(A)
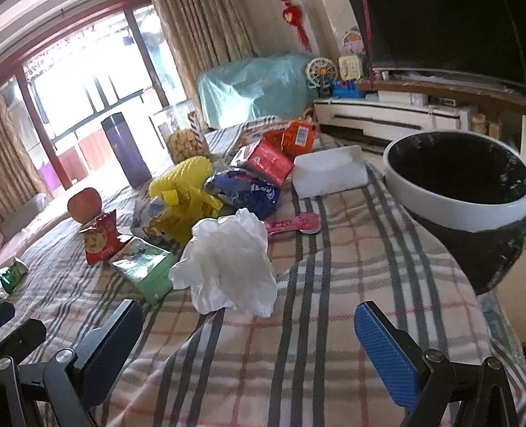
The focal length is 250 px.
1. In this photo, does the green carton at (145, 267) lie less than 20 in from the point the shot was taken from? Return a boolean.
true
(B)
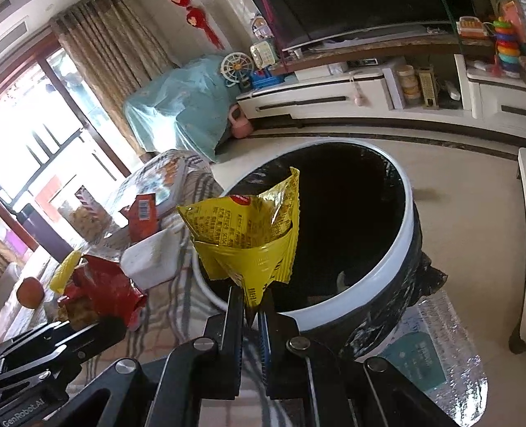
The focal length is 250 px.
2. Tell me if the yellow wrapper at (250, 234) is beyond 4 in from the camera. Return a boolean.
true
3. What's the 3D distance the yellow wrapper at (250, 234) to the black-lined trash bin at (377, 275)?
3.2 in
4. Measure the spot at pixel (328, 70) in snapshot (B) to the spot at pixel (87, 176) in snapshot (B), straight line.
141.9 in
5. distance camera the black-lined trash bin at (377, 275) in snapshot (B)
5.4 in
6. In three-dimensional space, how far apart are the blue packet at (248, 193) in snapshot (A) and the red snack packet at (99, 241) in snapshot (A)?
8.5 in
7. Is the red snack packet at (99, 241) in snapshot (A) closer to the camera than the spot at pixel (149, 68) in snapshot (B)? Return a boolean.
true
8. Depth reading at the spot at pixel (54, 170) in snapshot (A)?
76.9 in
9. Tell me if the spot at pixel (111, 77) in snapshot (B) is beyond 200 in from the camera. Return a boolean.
false
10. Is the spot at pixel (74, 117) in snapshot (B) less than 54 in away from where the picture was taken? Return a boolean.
false
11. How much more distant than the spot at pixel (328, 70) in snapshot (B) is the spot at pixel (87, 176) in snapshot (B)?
78.6 in
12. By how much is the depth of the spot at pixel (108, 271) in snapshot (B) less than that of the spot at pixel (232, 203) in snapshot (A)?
5.1 in
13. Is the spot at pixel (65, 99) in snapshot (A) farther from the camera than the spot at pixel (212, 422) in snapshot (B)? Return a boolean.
true
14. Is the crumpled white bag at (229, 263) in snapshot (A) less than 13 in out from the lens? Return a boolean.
true
